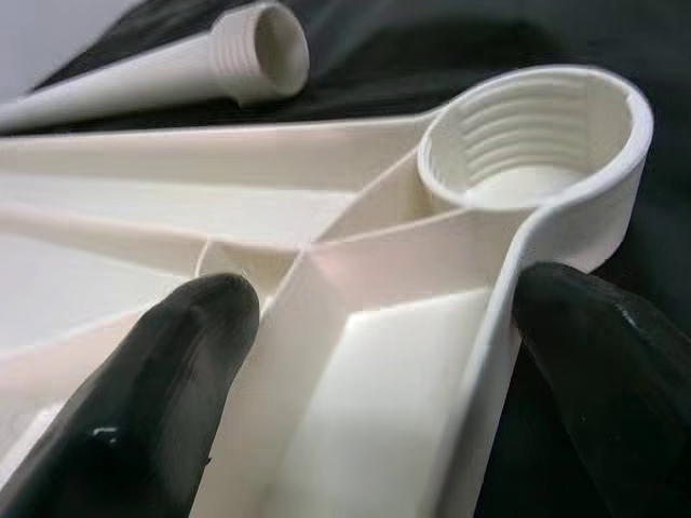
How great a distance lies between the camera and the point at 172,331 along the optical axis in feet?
0.22

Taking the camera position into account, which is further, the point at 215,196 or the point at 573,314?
the point at 215,196

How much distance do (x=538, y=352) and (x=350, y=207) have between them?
0.08 metres

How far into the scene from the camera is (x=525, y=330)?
8.8cm

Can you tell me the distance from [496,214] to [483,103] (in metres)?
0.04

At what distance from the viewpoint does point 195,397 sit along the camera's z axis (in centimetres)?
6.8

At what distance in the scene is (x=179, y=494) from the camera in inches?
2.58

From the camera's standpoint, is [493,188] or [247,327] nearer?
[247,327]

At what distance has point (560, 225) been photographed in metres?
0.10

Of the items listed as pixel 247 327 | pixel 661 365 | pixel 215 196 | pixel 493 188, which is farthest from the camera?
pixel 215 196

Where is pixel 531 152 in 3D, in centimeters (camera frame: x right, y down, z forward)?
(5.5, -3.2, 12.9)

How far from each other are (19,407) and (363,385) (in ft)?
0.42

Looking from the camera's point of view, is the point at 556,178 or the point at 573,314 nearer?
the point at 573,314

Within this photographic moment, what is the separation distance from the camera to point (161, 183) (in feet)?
0.77

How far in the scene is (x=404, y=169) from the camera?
14.0cm

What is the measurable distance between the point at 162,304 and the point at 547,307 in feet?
0.23

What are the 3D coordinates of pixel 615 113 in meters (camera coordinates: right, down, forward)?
(0.066, -0.036, 0.106)

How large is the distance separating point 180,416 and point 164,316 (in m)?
0.02

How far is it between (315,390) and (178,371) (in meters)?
0.06

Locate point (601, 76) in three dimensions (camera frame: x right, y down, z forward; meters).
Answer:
(0.064, -0.046, 0.108)

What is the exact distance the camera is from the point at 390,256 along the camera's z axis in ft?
0.40

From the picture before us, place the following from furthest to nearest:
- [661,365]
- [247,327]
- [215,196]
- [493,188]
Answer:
[215,196] → [493,188] → [247,327] → [661,365]

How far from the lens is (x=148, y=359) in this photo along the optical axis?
61mm
